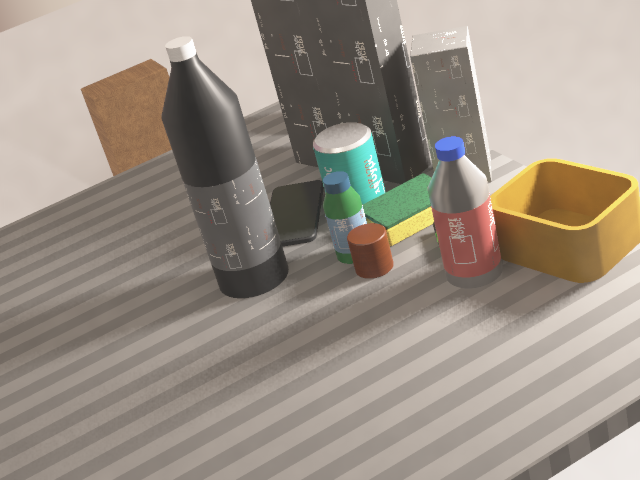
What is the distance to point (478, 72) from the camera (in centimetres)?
389.7

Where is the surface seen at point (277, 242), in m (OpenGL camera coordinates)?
(-0.050, -0.003, -1.333)

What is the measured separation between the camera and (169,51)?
1207mm

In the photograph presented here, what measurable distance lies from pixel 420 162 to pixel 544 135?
2013 mm

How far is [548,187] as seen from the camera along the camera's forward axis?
1.322m

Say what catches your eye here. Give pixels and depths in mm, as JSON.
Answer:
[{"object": "phone", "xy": [297, 211], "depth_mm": 1465}, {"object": "sponge", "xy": [402, 209], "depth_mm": 1363}]

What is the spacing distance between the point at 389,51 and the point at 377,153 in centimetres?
14.6

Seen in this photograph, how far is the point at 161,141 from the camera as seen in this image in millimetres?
3581

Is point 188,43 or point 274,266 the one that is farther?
point 274,266

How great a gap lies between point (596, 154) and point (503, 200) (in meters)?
2.062

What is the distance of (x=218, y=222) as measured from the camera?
128.2cm

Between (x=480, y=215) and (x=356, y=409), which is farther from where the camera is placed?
(x=480, y=215)

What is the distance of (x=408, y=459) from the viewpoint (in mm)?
1041

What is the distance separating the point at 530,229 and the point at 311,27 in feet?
1.343

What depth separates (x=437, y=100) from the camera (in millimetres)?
1375

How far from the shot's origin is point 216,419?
115.7 cm

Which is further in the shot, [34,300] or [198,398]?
[34,300]

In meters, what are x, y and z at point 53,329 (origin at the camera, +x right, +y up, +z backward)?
(-0.326, -0.109, -1.378)
